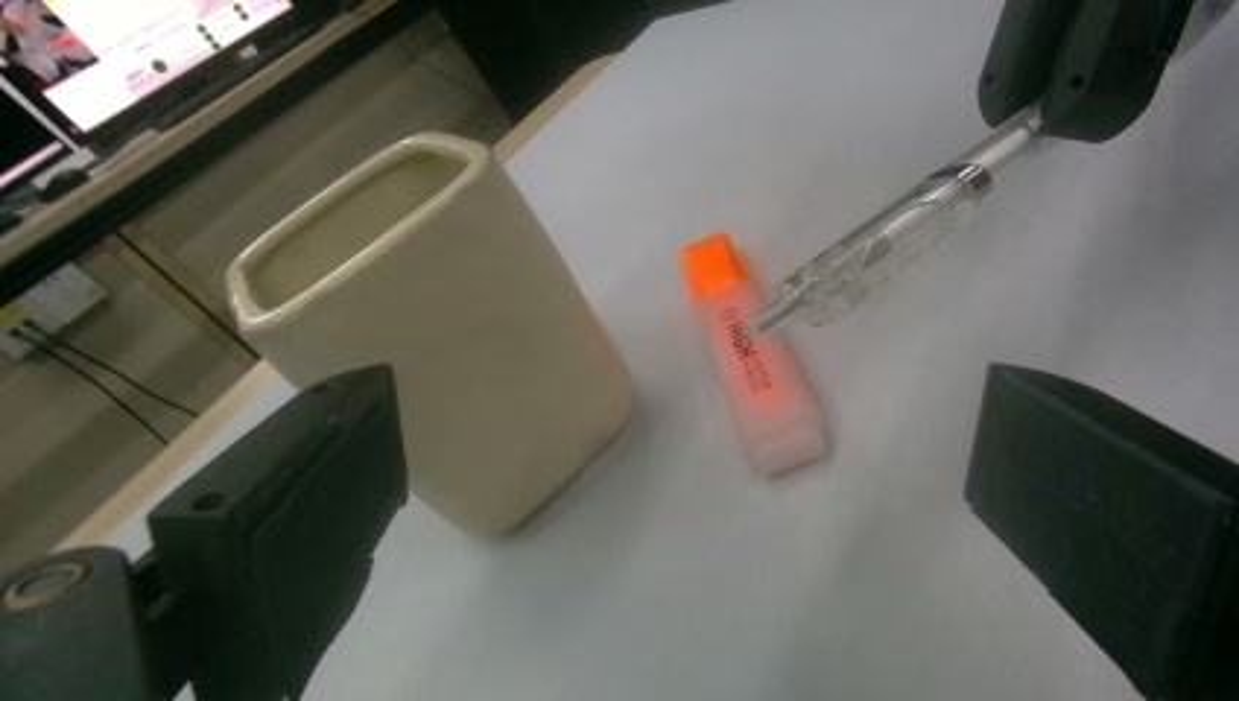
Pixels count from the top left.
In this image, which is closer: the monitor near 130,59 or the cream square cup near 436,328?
the cream square cup
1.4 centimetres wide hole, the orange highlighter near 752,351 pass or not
no
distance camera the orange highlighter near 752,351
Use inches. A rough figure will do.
8 inches
